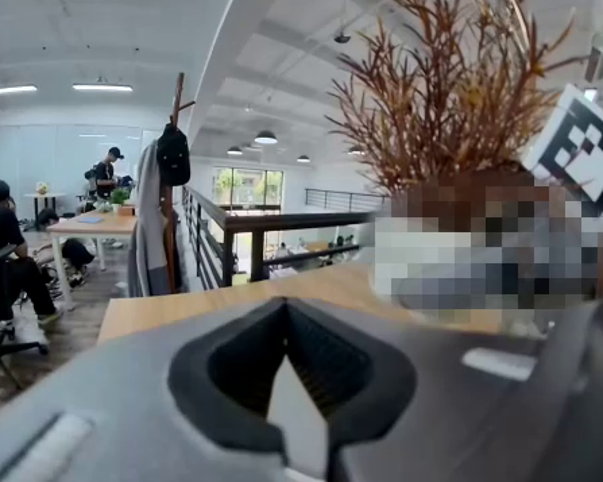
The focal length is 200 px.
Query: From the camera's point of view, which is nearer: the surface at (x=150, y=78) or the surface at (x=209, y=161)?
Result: The surface at (x=150, y=78).
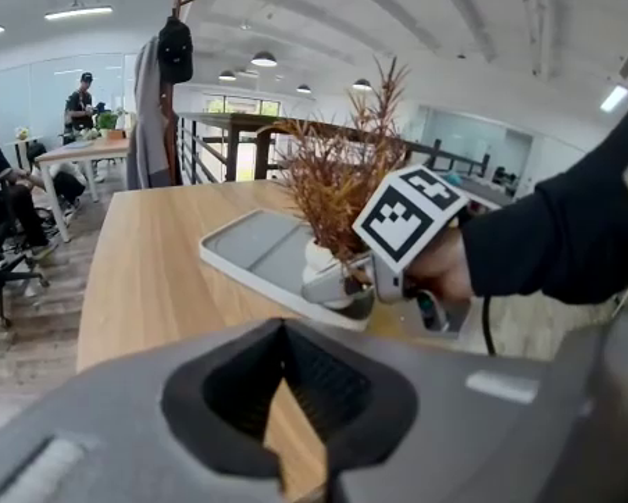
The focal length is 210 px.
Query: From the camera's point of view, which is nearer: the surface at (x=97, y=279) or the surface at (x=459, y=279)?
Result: The surface at (x=459, y=279).
